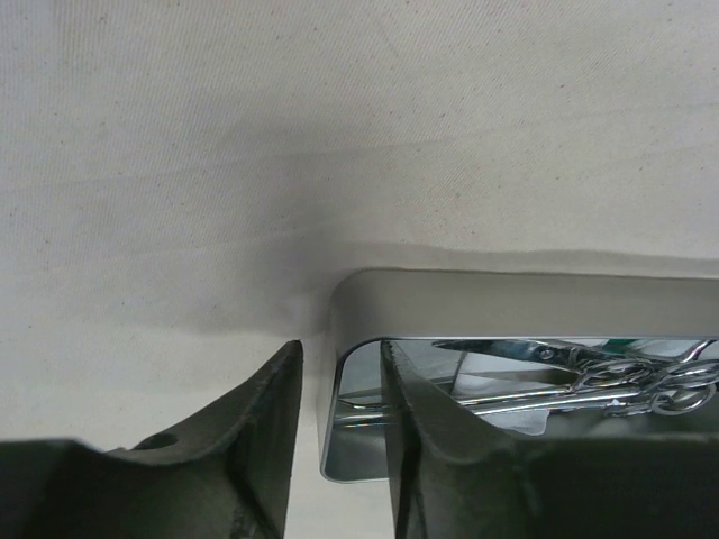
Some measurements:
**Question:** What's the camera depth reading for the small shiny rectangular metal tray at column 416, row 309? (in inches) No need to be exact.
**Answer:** around 6 inches

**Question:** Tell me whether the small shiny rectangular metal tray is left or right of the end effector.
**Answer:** right

